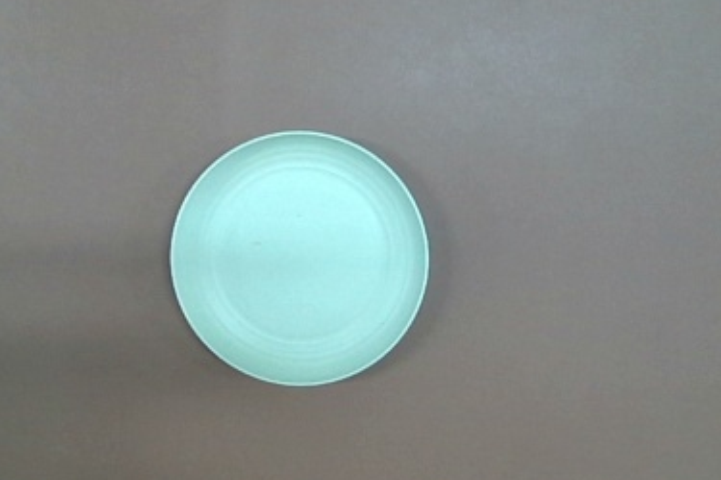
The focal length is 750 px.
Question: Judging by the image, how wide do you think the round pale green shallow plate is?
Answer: That'd be about 8.8 inches.

